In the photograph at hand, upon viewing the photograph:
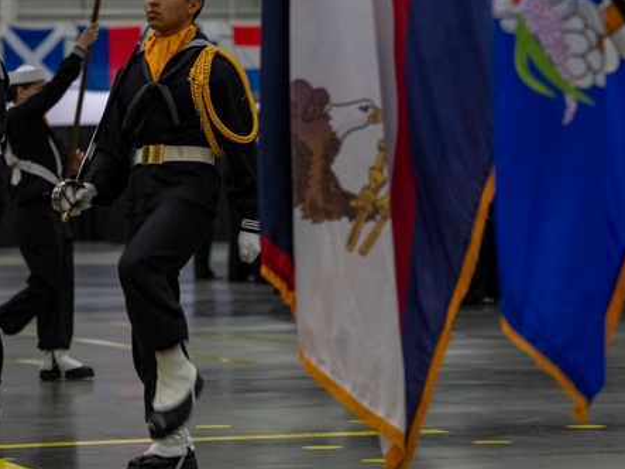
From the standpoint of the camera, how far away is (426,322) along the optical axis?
5155 mm

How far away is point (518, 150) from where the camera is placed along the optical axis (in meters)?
4.74

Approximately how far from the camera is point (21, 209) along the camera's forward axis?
1158 centimetres

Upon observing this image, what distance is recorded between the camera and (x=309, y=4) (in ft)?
17.1

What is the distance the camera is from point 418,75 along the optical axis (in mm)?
5091

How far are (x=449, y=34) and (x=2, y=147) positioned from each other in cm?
493

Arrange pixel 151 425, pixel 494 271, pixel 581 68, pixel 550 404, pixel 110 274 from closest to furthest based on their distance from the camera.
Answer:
1. pixel 581 68
2. pixel 151 425
3. pixel 550 404
4. pixel 494 271
5. pixel 110 274

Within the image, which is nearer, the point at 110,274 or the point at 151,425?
the point at 151,425

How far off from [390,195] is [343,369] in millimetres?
462

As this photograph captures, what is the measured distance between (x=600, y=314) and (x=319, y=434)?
3774 mm

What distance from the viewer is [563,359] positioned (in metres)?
4.78

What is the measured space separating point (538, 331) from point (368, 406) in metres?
0.62

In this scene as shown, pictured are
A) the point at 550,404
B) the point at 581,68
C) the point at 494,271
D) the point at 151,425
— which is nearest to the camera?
the point at 581,68

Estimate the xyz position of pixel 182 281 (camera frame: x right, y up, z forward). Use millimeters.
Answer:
(-1378, -504, 22418)

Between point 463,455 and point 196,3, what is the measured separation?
193cm

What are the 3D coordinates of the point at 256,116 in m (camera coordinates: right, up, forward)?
(-0.22, 0.47, 8.36)

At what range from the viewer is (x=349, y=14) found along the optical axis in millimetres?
5155

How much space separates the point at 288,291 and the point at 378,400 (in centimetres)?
48

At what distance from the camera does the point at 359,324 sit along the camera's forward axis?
5249 mm

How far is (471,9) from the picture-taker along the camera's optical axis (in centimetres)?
503

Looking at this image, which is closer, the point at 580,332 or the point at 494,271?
the point at 580,332

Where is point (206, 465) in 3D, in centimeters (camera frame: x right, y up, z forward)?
(-38, -82, 757)
